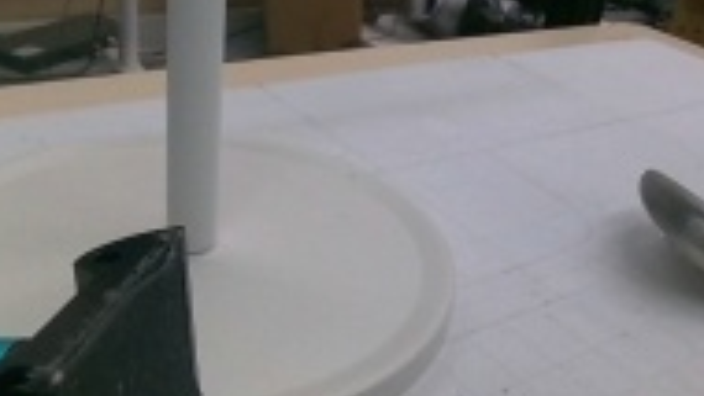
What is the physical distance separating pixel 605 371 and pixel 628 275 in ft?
0.243

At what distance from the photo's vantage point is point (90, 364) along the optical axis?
7.3 centimetres

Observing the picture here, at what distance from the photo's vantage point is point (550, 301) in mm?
330

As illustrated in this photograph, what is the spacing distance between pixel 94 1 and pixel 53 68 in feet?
1.307

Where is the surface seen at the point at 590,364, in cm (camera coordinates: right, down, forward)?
(9.0, 6.3, 29.4)

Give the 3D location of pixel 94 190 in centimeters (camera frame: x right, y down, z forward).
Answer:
(-11.0, -0.3, 35.3)

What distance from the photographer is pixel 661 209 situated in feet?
1.173

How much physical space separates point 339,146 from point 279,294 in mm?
161

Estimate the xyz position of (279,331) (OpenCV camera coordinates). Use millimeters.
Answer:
(-25, 46, 279)

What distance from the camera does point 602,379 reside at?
287 millimetres

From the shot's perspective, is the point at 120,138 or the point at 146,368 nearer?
the point at 146,368

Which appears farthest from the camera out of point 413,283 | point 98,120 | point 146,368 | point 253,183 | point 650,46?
point 650,46

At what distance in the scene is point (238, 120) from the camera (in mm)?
462

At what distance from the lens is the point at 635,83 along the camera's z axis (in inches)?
23.45

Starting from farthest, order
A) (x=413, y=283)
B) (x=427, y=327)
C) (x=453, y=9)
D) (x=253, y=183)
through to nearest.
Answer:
(x=453, y=9) → (x=253, y=183) → (x=413, y=283) → (x=427, y=327)

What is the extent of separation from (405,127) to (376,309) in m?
0.199

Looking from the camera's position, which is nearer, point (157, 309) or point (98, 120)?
point (157, 309)

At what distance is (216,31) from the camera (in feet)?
0.925

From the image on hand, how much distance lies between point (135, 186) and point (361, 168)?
118mm

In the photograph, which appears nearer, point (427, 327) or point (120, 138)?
point (427, 327)

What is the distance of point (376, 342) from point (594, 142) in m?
0.264

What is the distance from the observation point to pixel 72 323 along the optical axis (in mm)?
77

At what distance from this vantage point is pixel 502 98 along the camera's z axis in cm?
53.8
